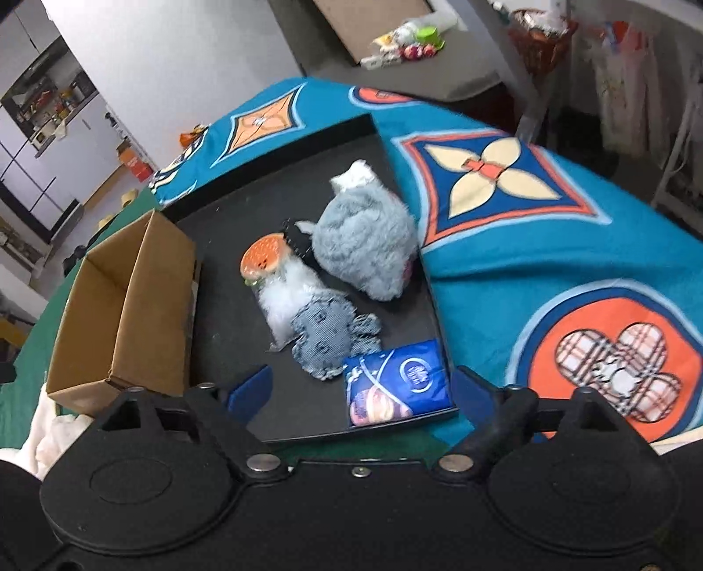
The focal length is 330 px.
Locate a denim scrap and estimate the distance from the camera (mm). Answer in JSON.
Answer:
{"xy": [330, 338], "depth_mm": 243}

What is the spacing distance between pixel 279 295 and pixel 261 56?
1.654 m

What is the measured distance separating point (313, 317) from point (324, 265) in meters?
0.041

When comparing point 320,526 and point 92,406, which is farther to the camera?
point 92,406

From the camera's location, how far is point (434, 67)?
54.6 cm

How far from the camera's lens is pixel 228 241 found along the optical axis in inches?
14.83

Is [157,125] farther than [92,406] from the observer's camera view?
Yes

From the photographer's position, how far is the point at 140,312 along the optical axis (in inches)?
9.34

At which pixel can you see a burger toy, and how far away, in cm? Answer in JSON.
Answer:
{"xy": [264, 256], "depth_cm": 29.4}

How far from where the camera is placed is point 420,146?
1.144 ft

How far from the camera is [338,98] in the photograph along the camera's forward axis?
1.597 feet

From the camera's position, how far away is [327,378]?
0.247 metres

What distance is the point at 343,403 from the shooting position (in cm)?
23.5

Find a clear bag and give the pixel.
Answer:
(286, 302)

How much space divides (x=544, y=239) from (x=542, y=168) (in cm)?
9.5

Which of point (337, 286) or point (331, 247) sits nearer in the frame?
point (331, 247)

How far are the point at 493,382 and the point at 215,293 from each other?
0.956 ft

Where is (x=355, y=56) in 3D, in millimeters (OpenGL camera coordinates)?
(-15, 552, -640)

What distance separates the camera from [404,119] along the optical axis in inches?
15.18

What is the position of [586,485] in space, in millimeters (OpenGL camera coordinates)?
(41, -36, -41)

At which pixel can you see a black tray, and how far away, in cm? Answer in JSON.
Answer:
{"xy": [229, 245], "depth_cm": 37.2}

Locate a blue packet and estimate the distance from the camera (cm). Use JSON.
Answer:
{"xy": [396, 387], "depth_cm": 21.1}
